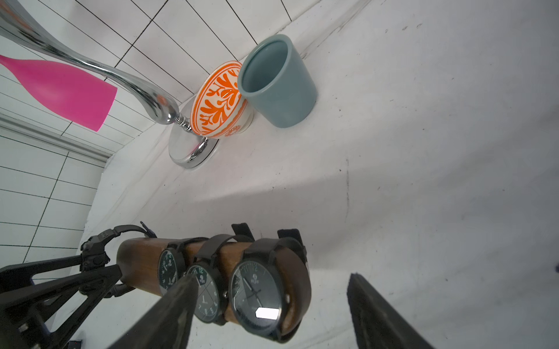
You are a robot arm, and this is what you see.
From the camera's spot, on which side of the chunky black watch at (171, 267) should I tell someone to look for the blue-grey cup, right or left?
right

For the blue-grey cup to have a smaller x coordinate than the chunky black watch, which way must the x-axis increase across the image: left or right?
left

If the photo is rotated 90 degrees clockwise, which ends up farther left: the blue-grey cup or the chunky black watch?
the chunky black watch

